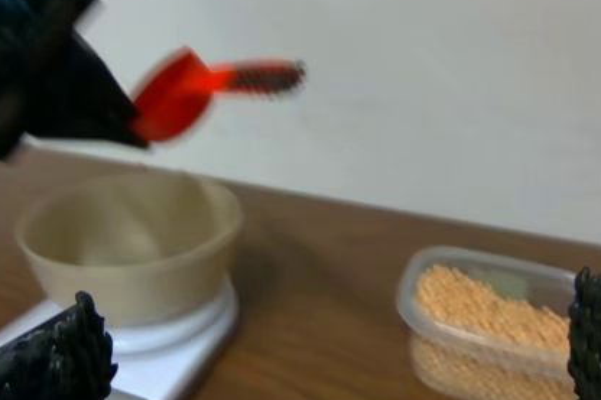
Prompt: Is my hand over to the right of the bowl at [129, 238]? Answer yes or no.
Response: Yes

Prompt: camera frame: the location of the bowl at [129, 238] relative to the small white digital scale at [163, 351], as left/right, up/down, forward/back distances? Give it in mm. Use signs: + is right and down and forward.
Response: [-64, -68, +94]

